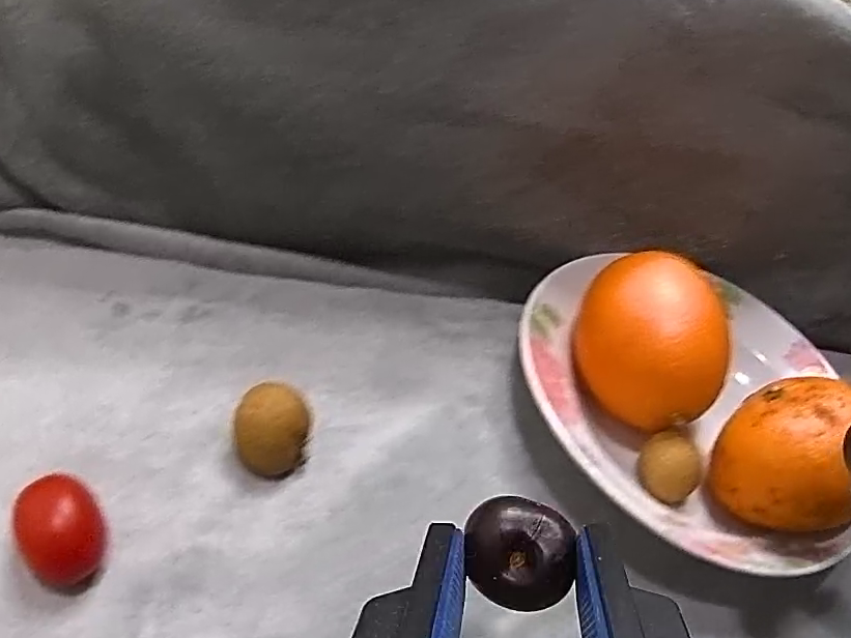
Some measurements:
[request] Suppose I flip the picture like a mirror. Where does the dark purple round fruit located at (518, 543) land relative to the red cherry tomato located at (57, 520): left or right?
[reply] left
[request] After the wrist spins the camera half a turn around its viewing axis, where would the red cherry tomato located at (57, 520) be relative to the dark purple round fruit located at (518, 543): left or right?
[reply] right
